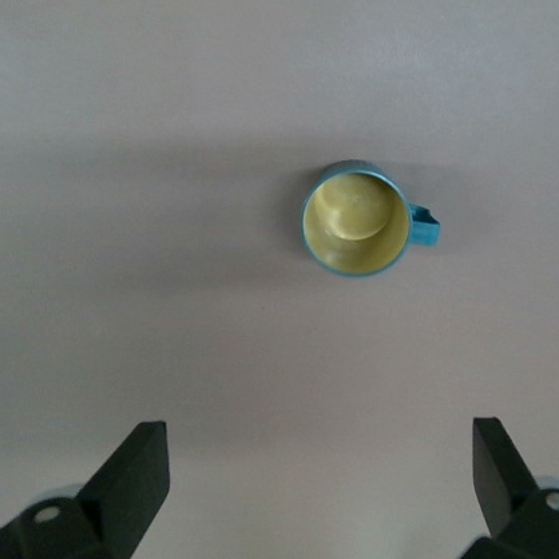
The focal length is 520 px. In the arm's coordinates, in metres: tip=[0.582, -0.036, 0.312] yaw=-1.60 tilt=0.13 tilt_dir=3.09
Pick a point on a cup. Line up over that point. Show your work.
Cup: pixel (361, 224)
Going straight down, the gripper lands at: (340, 221)
Error right in the picture ≈ 0.019 m
Error up in the picture ≈ -0.003 m
Picture right, in the arm's axes = (cos(yaw), sin(yaw)) = (cos(-1.60), sin(-1.60)) = (-0.029, -1.000)
Picture up, in the arm's axes = (-sin(yaw), cos(yaw)) = (1.000, -0.029)
Move = error right × picture right + error up × picture up = 0.019 × (-0.029, -1.000) + (-0.003) × (1.000, -0.029) = (-0.004, -0.019) m
New position = tip + move = (0.582, -0.036) + (-0.004, -0.019) = (0.578, -0.055) m
Distance to move = √((-0.004)² + (-0.019)²) = 0.019 m
Already lined up (within 0.02 m)? 0.019 < 0.02, so yes
